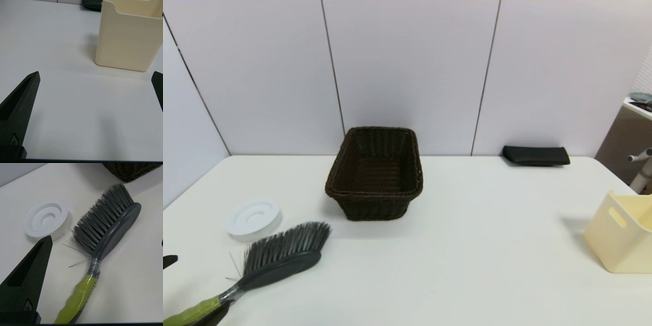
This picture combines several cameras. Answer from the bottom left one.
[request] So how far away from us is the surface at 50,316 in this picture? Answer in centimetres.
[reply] Approximately 24.3 cm.
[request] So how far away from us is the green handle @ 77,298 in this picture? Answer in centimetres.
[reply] Approximately 21.2 cm.
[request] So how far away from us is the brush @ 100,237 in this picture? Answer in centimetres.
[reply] Approximately 24.3 cm.
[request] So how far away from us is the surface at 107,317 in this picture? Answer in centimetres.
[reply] Approximately 21.1 cm.
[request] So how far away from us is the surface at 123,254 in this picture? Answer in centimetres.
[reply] Approximately 25.2 cm.
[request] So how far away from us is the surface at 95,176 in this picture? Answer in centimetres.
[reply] Approximately 39.4 cm.
